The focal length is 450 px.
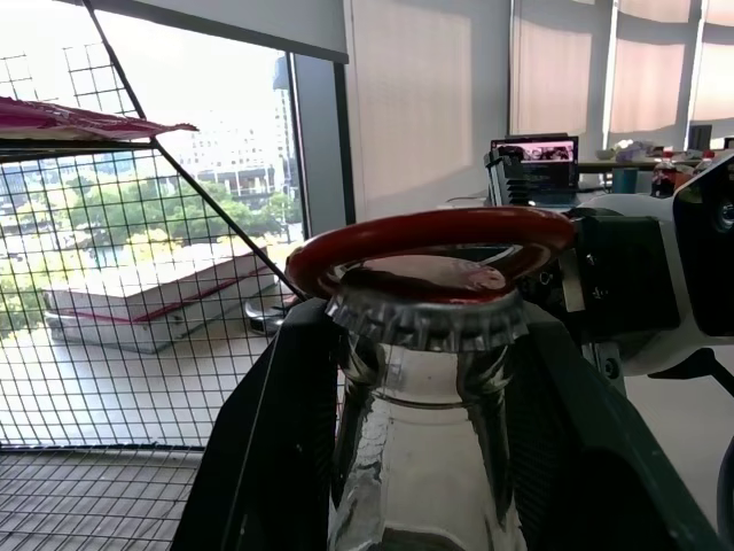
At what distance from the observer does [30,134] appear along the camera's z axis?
0.166 m

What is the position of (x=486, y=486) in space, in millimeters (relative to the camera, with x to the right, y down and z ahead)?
(21, 37, 80)

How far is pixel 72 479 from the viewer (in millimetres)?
293

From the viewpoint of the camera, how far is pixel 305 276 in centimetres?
6.1

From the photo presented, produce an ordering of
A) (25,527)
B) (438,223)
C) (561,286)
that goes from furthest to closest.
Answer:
(25,527), (561,286), (438,223)

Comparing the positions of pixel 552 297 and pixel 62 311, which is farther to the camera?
pixel 62 311

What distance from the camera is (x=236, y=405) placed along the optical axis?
0.069 metres

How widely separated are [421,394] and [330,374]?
17mm

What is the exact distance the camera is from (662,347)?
0.154 metres

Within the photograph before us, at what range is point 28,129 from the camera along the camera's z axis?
0.159 m

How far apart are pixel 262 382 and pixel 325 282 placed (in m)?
0.019

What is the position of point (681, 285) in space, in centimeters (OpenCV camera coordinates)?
(10.3, 0.2, 14.7)

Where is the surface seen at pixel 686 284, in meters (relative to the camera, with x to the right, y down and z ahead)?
(0.104, 0.002, 0.146)

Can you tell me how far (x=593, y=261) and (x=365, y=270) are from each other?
106mm

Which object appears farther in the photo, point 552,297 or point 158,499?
point 158,499

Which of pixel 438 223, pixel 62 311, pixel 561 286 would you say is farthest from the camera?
pixel 62 311

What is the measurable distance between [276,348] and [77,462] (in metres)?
0.320

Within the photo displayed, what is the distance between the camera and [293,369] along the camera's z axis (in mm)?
74

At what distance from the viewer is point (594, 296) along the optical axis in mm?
149

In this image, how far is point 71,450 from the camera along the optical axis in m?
0.320

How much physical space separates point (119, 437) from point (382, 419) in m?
0.329

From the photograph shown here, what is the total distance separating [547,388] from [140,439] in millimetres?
338
